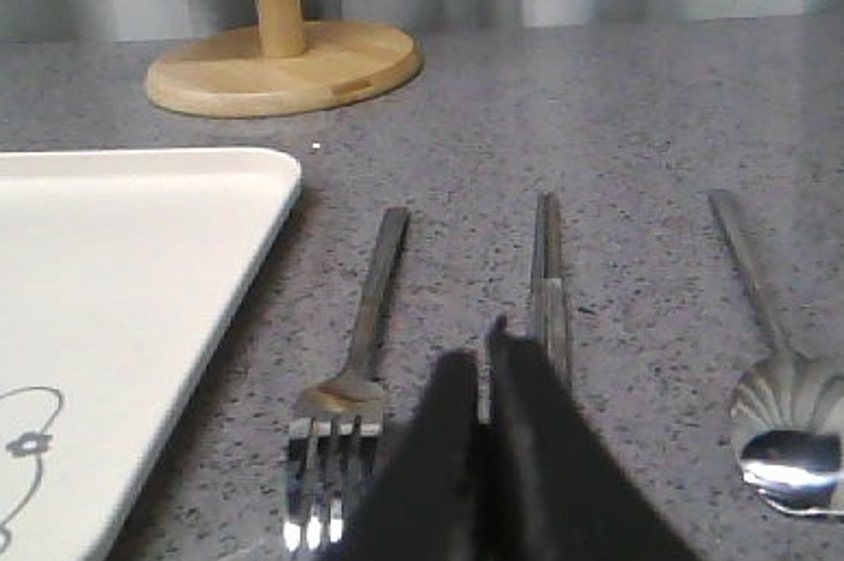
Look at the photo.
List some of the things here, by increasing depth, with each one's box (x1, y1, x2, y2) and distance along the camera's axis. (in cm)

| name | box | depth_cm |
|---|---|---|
| metal fork | [283, 207, 409, 554] | 26.6 |
| metal fork | [529, 191, 572, 389] | 33.1 |

